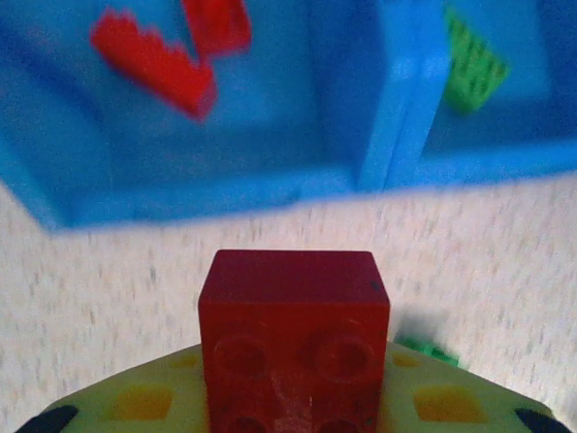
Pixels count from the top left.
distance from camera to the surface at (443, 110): 25 cm
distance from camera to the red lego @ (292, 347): 7 cm
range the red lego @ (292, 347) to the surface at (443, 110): 22 cm
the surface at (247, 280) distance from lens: 7 cm
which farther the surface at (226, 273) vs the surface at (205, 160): The surface at (205, 160)
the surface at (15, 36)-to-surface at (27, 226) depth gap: 7 cm
